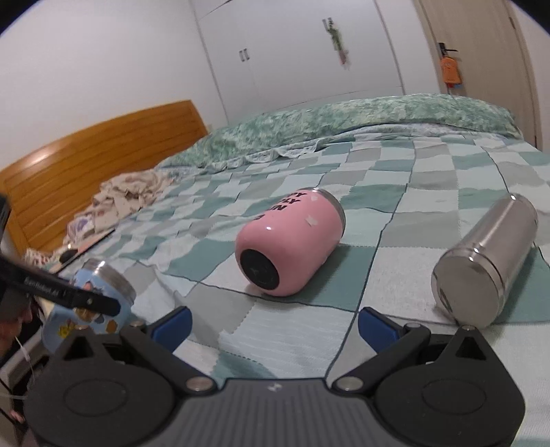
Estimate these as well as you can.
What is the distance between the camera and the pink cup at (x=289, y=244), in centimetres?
22cm
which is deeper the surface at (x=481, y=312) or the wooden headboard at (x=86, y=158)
the wooden headboard at (x=86, y=158)
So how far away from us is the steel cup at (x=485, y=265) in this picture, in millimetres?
126mm
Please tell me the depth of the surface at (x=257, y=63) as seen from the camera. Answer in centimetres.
194cm
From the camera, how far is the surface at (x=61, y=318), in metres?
0.17m
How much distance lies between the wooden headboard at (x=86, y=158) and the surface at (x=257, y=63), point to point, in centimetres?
170cm
